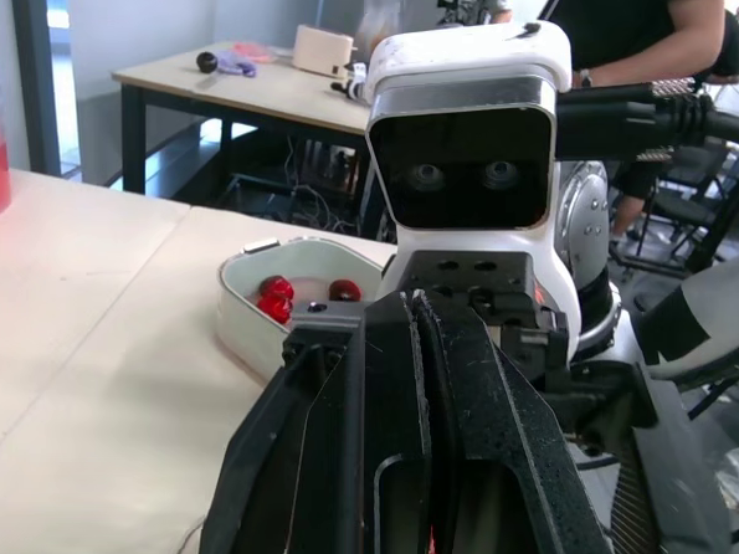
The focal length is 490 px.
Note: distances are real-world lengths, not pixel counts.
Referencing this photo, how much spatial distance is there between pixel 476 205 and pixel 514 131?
0.026 metres

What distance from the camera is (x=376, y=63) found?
0.380ft

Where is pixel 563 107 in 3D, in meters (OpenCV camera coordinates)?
(0.044, -0.038, 0.109)

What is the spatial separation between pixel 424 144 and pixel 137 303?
42.7 cm

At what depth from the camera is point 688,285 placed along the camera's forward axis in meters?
0.298

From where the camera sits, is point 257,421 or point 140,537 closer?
point 257,421

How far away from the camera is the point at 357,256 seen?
0.490 meters

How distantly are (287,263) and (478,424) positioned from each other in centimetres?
44.2

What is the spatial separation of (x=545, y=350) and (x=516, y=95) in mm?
62

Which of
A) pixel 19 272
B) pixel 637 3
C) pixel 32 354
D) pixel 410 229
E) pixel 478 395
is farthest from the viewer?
pixel 637 3

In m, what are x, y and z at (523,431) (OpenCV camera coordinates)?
(0.019, 0.019, 0.061)

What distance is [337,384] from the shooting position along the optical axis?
2.71 inches

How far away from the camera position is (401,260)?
0.484 feet

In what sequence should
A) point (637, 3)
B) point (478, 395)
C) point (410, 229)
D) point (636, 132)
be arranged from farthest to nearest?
point (637, 3)
point (410, 229)
point (636, 132)
point (478, 395)

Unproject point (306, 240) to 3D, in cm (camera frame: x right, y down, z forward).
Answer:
(-6.3, -3.7, 49.1)

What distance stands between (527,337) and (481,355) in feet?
0.184

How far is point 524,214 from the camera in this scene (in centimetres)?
13.0

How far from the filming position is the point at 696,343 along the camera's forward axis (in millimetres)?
276

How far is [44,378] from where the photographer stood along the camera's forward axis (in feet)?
1.205

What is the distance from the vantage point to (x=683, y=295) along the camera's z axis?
0.965 feet

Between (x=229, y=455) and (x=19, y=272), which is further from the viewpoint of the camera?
(x=19, y=272)

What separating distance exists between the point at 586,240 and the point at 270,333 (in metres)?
0.236

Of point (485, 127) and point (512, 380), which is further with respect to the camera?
point (485, 127)
